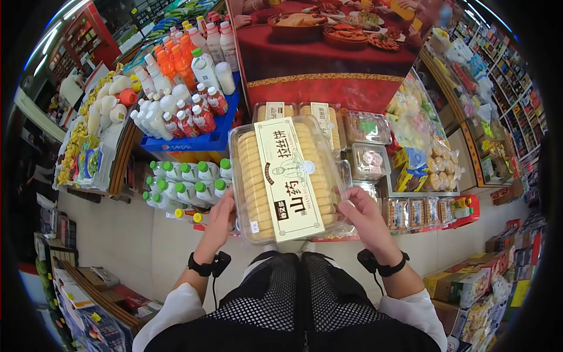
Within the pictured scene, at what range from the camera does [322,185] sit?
0.34 metres

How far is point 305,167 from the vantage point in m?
0.35

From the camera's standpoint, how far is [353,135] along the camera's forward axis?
780 millimetres

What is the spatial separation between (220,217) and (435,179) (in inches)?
40.31

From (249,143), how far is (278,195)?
0.13 m

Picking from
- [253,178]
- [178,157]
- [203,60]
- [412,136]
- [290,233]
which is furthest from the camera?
[178,157]

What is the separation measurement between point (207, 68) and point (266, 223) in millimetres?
638

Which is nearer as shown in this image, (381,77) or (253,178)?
(253,178)

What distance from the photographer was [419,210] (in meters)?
0.70

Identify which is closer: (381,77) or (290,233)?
(290,233)

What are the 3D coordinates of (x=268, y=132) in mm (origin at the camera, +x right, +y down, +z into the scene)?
(-21, -96, 379)

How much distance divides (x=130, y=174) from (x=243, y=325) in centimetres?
178.4

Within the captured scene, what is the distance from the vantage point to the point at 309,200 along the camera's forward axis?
1.052 ft

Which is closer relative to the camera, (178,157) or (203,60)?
(203,60)

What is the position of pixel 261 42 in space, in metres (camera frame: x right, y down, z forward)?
(-0.060, -0.491, 0.521)

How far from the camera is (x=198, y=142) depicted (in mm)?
682

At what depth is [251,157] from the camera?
36.4cm

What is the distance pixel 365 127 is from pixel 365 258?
2.167ft

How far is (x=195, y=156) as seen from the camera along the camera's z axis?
862mm

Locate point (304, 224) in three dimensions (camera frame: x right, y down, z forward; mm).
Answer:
(46, 81, 301)

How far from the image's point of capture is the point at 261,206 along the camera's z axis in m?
0.33

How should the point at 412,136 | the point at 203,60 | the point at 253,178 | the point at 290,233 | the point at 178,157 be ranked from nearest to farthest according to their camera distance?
the point at 290,233 → the point at 253,178 → the point at 203,60 → the point at 412,136 → the point at 178,157

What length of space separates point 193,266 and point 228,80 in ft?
2.28
